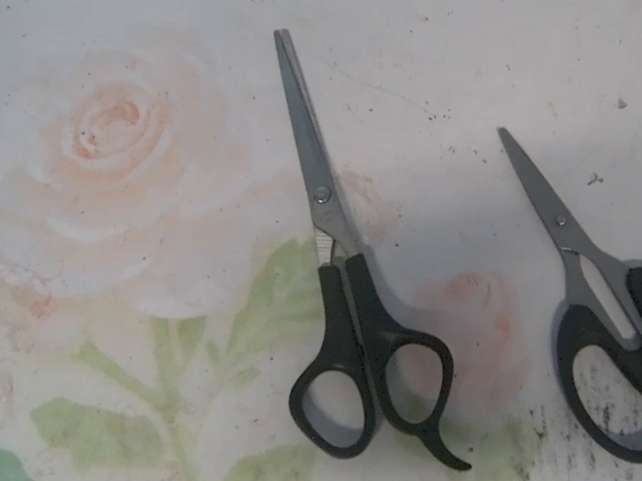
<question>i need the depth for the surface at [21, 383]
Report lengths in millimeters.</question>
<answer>About 208 millimeters.</answer>
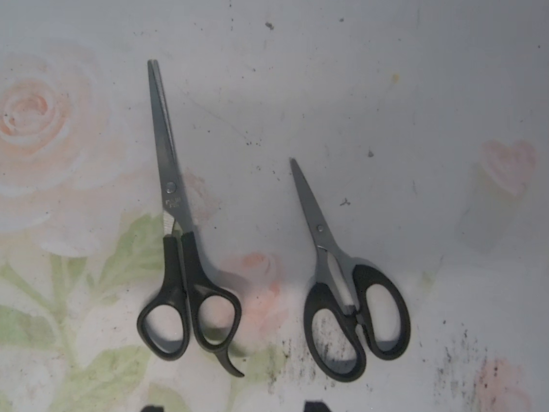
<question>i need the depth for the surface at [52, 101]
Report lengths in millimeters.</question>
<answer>About 167 millimeters.</answer>
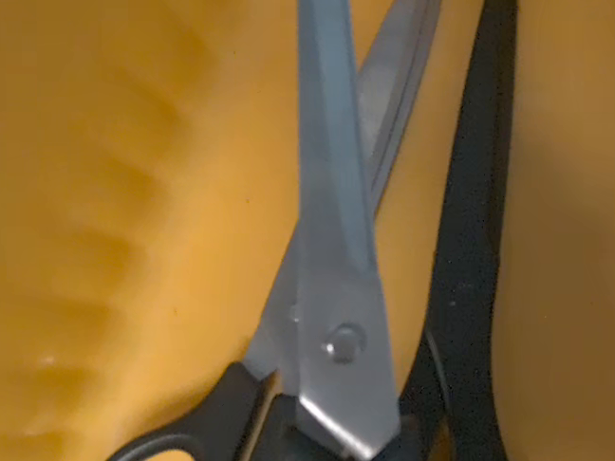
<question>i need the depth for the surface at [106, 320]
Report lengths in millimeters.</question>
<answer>About 157 millimeters.</answer>
